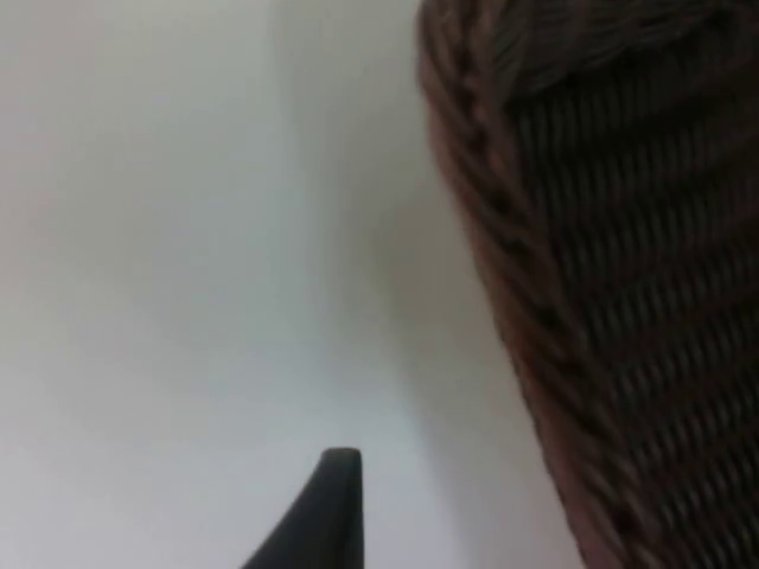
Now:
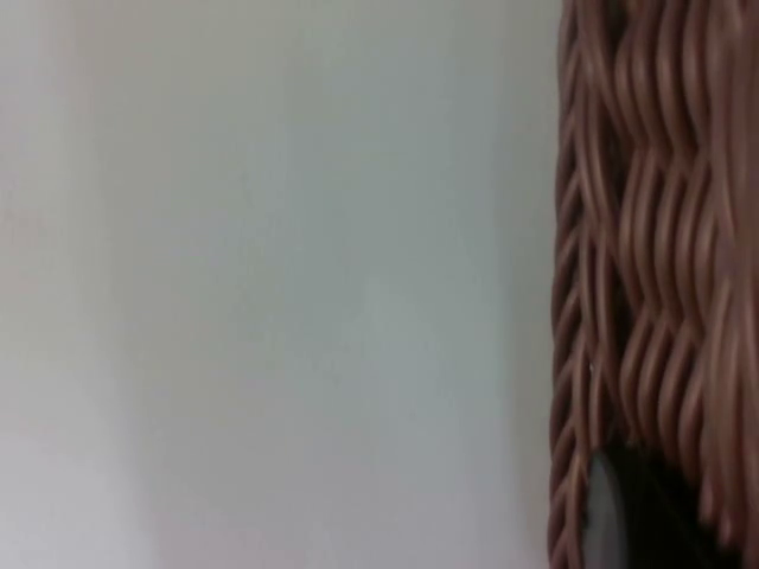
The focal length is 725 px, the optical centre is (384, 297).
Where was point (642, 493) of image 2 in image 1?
on the gripper
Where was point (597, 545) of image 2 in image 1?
on the gripper
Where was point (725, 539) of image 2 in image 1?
on the gripper
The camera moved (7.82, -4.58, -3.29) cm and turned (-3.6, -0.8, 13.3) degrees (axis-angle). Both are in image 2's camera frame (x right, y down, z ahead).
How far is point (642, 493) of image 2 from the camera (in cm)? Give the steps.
Match in image 1: it moves with the camera, so can't triangulate
Estimated depth ≈ 12.3 cm
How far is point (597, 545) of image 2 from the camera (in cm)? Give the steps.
Match in image 1: it moves with the camera, so can't triangulate
Estimated depth ≈ 11.2 cm
